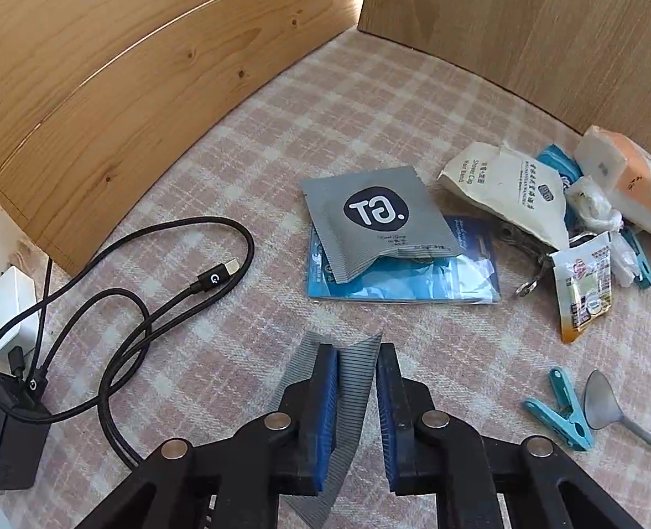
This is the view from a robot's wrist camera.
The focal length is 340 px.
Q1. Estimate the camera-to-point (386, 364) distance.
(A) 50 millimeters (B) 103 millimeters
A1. (B)

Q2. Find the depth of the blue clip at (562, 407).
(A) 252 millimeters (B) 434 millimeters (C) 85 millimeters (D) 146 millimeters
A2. (D)

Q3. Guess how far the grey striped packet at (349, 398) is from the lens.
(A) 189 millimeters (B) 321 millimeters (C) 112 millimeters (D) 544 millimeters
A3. (C)

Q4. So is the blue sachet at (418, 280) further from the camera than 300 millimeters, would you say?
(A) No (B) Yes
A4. (A)

